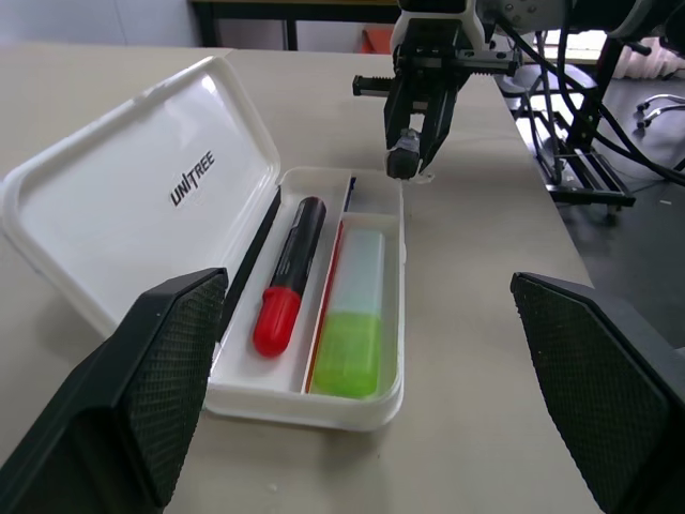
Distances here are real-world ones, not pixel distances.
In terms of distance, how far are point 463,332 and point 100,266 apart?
151mm

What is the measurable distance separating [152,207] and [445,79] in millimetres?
205

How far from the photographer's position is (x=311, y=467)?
0.483 feet

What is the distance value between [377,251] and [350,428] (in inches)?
4.19

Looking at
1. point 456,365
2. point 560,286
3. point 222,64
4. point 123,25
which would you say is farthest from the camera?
point 123,25

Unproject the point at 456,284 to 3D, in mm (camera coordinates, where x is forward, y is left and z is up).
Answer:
(221, -59, -13)

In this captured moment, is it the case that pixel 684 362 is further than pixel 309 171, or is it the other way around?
pixel 309 171

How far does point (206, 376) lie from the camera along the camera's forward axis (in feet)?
0.29

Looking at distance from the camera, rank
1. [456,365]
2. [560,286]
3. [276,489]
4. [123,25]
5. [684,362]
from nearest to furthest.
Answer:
[684,362] < [560,286] < [276,489] < [456,365] < [123,25]

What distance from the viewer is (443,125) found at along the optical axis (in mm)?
270

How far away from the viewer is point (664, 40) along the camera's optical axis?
0.31m

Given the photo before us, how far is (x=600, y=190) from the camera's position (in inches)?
56.66

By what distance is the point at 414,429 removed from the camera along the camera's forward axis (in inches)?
6.17

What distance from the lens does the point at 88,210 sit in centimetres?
14.4

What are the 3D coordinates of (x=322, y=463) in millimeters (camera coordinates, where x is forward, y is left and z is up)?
(149, 7, -72)

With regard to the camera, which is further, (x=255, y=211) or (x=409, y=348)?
(x=255, y=211)

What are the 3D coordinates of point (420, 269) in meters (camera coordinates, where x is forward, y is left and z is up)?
(0.233, -0.042, -0.005)

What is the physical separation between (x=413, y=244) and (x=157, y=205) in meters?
0.14

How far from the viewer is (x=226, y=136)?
24.1 cm

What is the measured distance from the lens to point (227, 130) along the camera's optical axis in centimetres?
24.4

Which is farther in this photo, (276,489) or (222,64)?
(222,64)

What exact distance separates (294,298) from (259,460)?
75 mm

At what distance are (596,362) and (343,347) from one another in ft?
0.38
